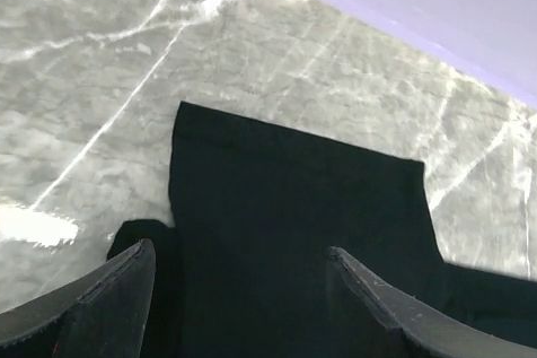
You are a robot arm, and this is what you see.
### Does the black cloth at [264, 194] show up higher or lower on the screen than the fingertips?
In the image, the black cloth at [264, 194] appears higher than the fingertips.

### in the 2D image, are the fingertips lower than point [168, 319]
No.

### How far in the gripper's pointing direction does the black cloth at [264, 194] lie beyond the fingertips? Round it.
4 in more.

